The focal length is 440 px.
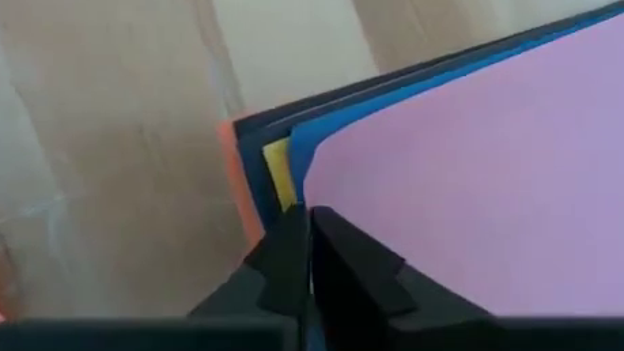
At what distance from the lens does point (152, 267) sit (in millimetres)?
105

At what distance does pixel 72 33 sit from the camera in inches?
3.83

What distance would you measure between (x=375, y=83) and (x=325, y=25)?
0.021m

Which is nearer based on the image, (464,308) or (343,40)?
(464,308)

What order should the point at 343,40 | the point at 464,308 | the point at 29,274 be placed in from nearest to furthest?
the point at 464,308, the point at 29,274, the point at 343,40

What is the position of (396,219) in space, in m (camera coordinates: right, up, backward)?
(0.022, -0.012, -0.122)

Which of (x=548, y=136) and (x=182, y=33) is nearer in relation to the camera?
(x=182, y=33)

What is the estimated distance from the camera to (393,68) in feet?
0.415

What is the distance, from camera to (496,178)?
0.439 feet

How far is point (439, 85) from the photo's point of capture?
5.04 inches

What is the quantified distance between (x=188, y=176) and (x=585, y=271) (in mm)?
125

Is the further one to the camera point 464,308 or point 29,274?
point 29,274

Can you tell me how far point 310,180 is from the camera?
0.114 meters

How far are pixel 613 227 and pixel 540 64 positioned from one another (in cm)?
5.8

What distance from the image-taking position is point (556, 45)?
0.463 feet

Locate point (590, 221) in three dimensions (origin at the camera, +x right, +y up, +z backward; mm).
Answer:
(87, -14, -146)

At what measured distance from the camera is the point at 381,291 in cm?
6.7

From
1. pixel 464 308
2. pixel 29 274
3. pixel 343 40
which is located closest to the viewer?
pixel 464 308

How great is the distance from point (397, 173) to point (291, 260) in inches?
2.20

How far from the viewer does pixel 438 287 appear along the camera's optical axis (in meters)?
0.069

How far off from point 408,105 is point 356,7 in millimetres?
31

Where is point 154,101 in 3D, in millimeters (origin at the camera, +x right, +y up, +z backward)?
(-39, 18, -104)
